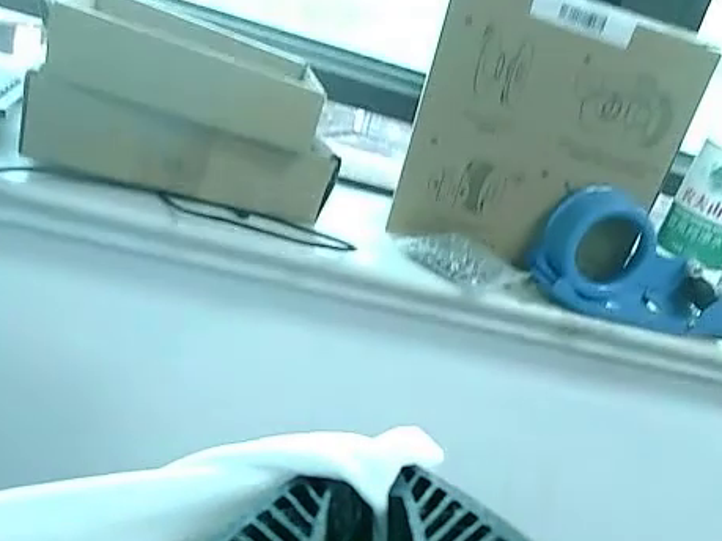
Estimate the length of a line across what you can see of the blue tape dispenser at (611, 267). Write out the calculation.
Actual span ≈ 14.4 cm
Edges: (551, 212), (686, 334)
Span in the image = √((686 - 551)² + (334 - 212)²) = 182 px
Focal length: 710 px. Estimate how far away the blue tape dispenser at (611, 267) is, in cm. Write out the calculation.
Depth = focal length · actual span / span in the image = 710 · 14.4 / 182 = 56.2 cm
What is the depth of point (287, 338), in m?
0.53
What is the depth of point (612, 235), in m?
0.58
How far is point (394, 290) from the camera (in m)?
0.51
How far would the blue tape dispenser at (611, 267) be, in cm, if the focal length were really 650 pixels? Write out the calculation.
Depth = focal length · actual span / span in the image = 650 · 14.4 / 182 = 51.4 cm
